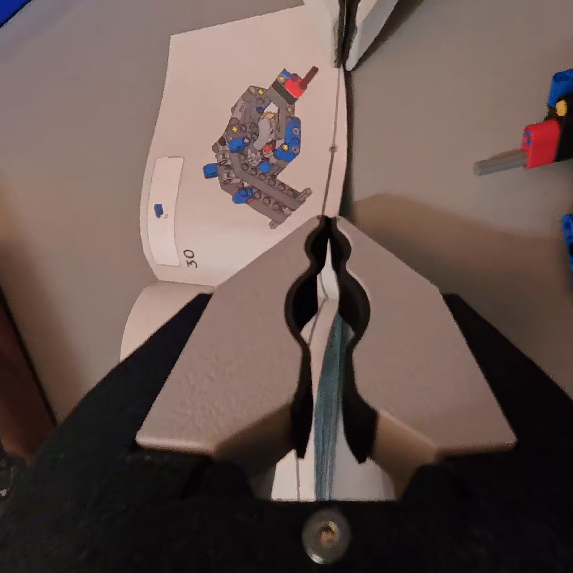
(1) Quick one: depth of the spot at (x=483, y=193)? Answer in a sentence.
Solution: From the lens, the spot at (x=483, y=193) is about 143 mm away.
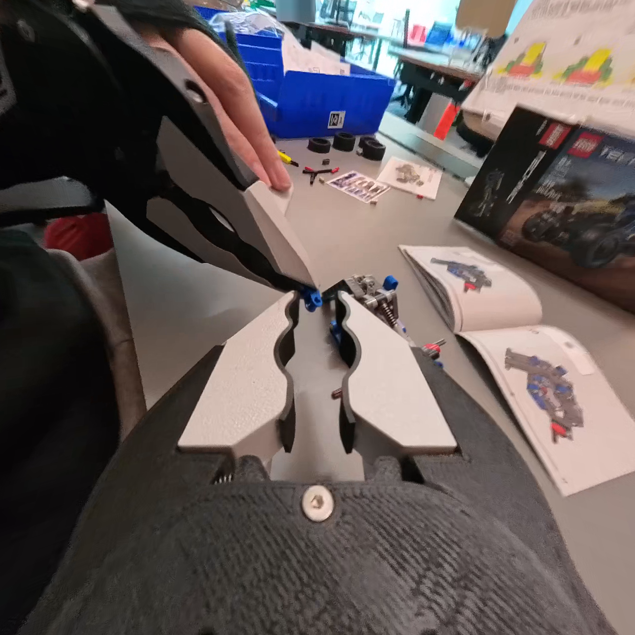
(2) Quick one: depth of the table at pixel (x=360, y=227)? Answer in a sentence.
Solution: From the lens, the table at pixel (x=360, y=227) is about 354 mm away.
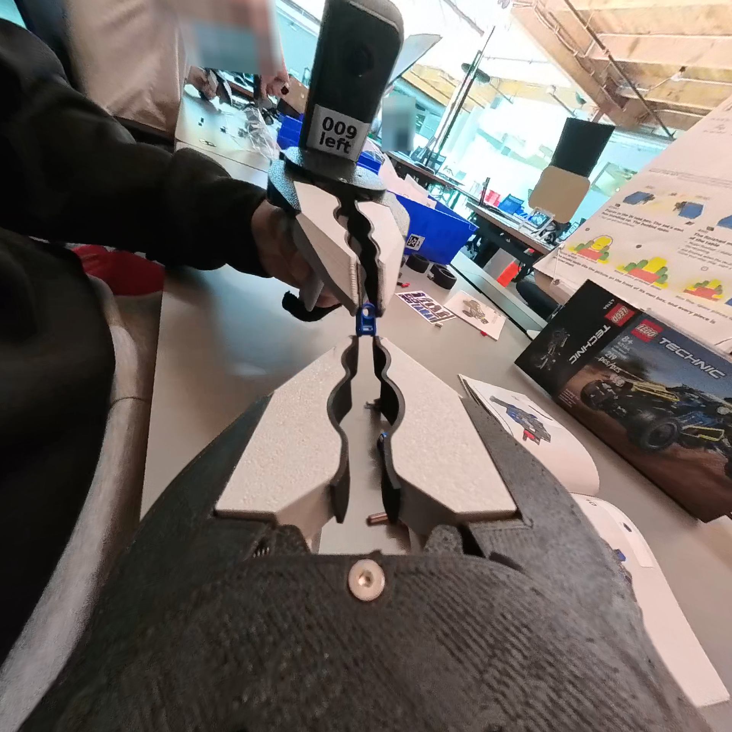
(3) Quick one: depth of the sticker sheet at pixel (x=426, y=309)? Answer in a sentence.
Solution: From the lens, the sticker sheet at pixel (x=426, y=309) is about 477 mm away.
